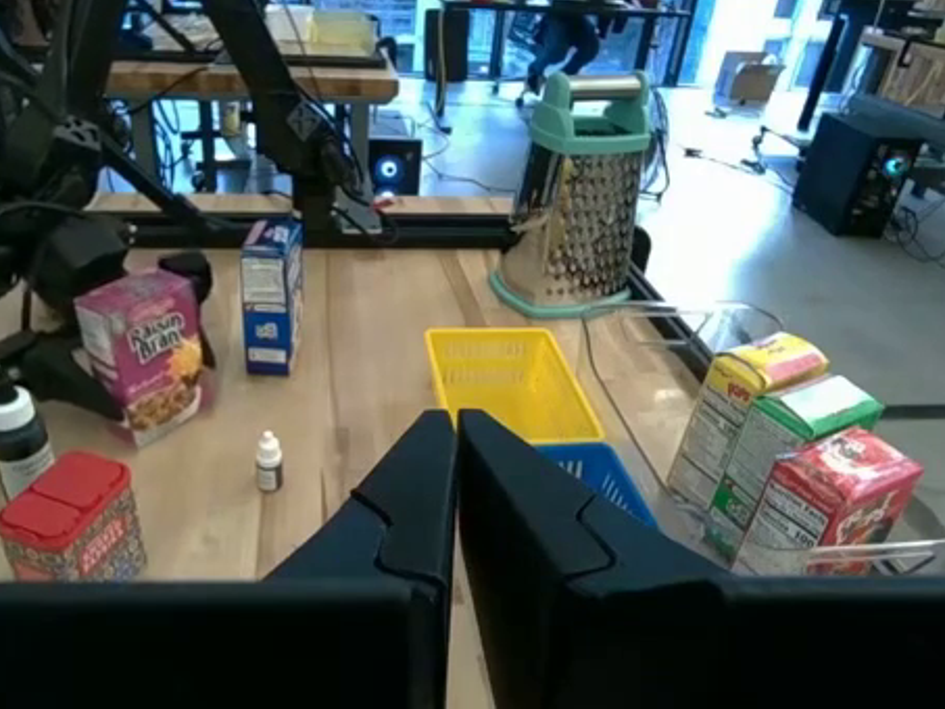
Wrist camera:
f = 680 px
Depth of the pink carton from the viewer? 48.4 cm
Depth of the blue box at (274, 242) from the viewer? 57.5 cm
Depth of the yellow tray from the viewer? 60.4 cm
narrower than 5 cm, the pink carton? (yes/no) no
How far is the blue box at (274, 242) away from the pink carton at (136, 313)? 13.8 cm
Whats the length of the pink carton 12.4 cm
